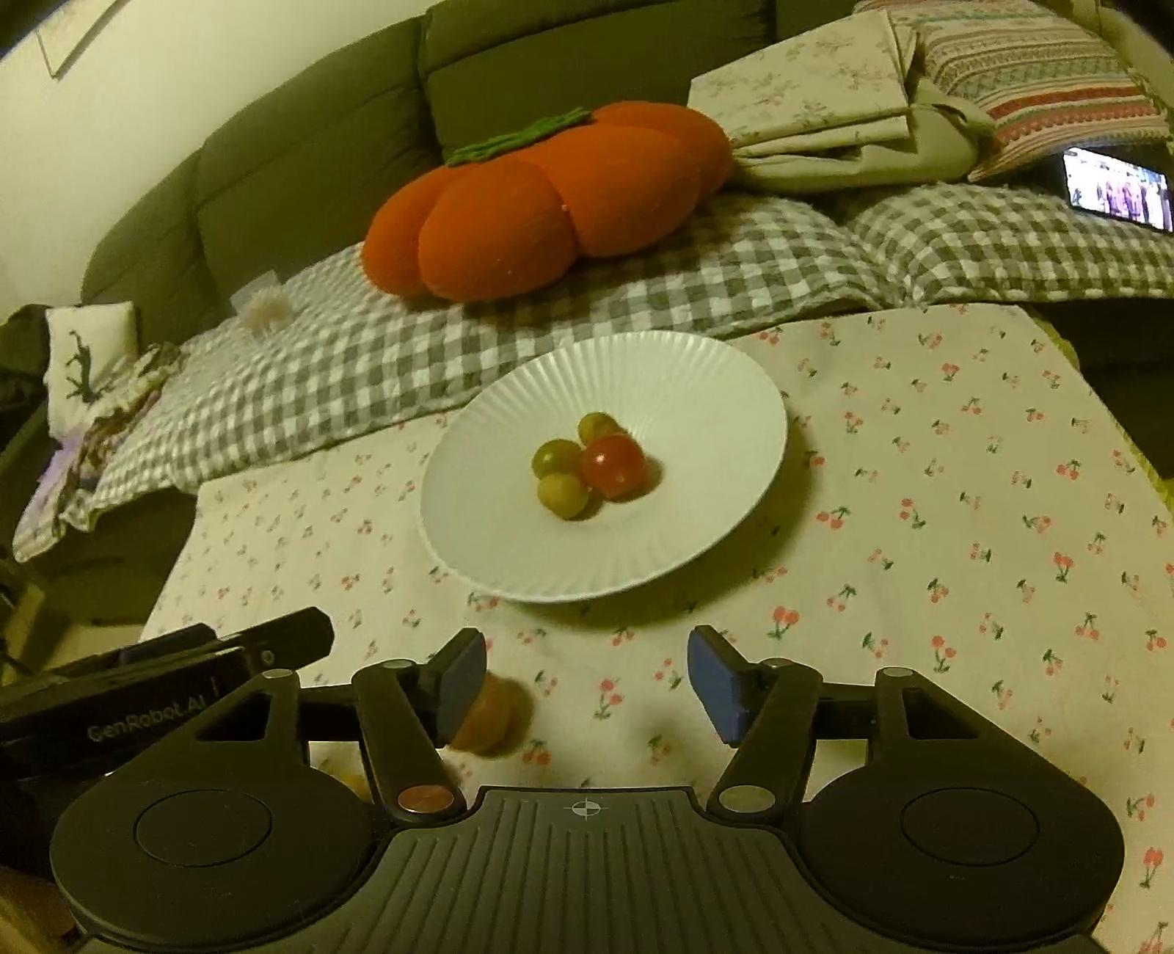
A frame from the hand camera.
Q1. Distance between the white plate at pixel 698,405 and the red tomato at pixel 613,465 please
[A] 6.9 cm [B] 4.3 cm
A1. [A]

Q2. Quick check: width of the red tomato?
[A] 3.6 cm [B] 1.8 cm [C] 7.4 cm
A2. [A]

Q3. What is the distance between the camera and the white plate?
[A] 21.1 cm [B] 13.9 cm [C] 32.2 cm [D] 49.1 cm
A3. [C]

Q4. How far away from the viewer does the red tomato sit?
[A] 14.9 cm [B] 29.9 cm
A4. [B]

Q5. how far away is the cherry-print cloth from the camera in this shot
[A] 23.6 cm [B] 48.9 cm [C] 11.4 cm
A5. [A]

